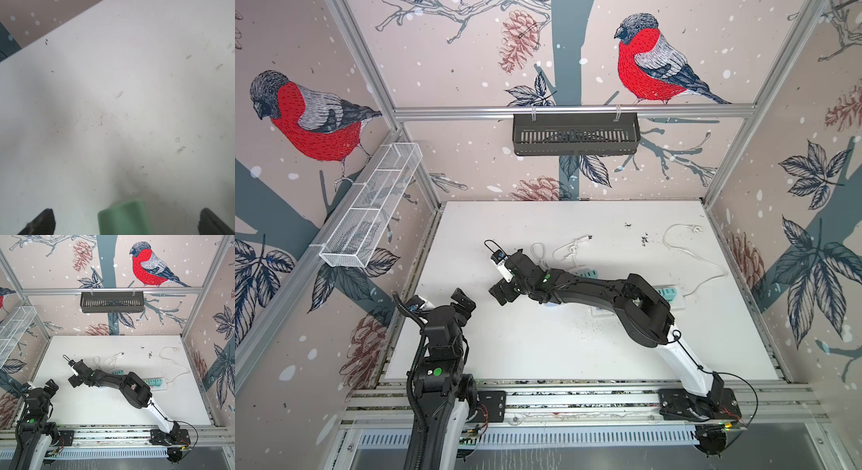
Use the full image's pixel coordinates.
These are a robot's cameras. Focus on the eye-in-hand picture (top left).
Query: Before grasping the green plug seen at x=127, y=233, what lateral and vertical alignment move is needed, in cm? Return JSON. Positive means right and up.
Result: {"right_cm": 0.2, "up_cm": -3.7}
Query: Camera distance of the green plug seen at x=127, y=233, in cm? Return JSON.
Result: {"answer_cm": 12.2}
